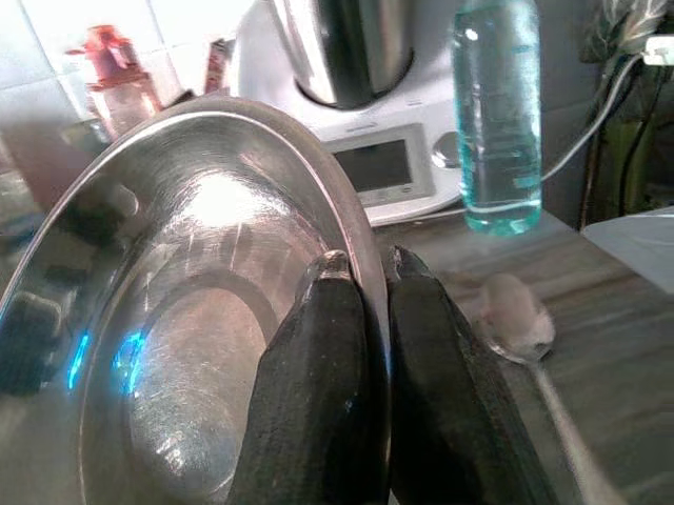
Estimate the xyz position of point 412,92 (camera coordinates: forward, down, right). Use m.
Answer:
(0.466, -0.169, 0.086)

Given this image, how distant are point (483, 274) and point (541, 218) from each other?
0.368 ft

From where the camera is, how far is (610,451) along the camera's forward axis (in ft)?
0.617

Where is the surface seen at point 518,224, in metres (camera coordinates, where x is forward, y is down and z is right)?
(0.385, -0.020, 0.168)

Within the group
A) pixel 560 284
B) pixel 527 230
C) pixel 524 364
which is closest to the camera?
pixel 524 364

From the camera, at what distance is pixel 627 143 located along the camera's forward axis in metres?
0.603

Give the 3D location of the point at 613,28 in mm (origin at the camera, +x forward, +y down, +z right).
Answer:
(526, -270, 348)

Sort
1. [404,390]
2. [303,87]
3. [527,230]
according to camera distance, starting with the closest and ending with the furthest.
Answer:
[404,390] < [527,230] < [303,87]

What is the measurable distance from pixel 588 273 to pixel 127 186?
12.13 inches

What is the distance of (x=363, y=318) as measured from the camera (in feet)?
0.231

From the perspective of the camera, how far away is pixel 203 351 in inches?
6.06

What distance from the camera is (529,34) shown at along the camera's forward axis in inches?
12.44

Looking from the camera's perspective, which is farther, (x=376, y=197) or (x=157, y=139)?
(x=376, y=197)

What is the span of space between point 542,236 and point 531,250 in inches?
1.17

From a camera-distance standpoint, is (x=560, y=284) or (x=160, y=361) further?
(x=560, y=284)

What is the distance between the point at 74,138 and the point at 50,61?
12.4 centimetres

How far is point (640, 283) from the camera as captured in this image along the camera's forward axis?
28.7 centimetres

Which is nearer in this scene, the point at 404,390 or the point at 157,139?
the point at 404,390

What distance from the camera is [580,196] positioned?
73.5 centimetres

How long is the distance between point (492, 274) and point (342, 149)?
0.214m

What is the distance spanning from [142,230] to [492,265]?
273 millimetres

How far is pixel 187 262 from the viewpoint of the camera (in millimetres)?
171

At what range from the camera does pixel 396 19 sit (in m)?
0.454
